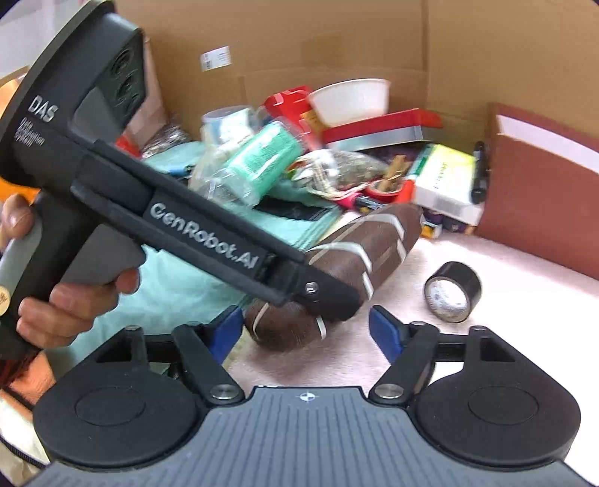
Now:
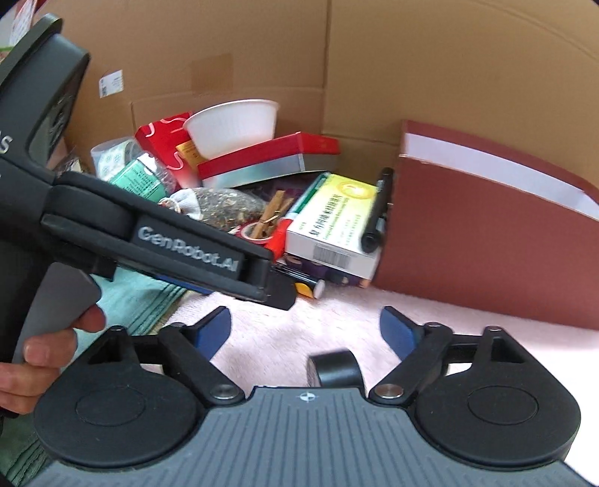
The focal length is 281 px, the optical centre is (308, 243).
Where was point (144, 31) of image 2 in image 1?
[243, 13]
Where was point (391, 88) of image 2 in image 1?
[476, 71]
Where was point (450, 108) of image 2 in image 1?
[530, 92]
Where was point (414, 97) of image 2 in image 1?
[497, 79]
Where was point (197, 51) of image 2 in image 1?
[297, 32]
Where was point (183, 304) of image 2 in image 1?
hidden
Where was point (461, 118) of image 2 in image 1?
[539, 101]
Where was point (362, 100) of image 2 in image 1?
[451, 80]
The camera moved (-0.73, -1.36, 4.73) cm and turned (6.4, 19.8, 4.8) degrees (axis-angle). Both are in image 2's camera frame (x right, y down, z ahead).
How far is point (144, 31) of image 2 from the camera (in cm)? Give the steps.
Same point in image 1: (243, 13)
Lens distortion: too large to triangulate
Depth ≈ 30.5 cm
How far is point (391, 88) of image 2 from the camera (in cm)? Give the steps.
Same point in image 1: (476, 71)
Lens distortion: too large to triangulate
Depth ≈ 30.1 cm
